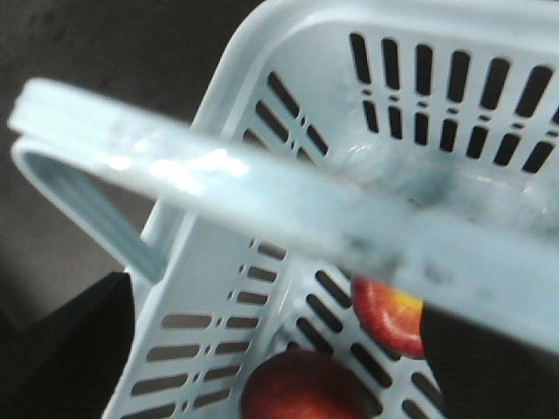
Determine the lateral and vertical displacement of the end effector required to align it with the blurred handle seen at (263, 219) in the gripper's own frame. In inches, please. Left: 0.1 inches and up: 1.6 inches
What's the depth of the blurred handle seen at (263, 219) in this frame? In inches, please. Approx. 3.1 inches
